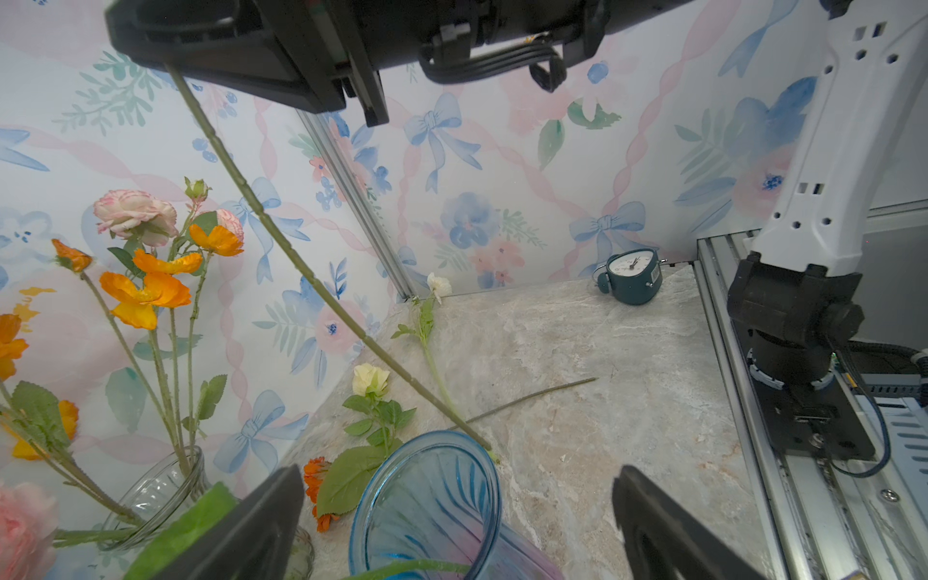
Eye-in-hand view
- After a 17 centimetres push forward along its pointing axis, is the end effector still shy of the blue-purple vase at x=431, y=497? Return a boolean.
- false
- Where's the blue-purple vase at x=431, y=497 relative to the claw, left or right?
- left
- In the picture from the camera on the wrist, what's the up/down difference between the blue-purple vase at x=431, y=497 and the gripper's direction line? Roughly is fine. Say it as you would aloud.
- fourteen centimetres down
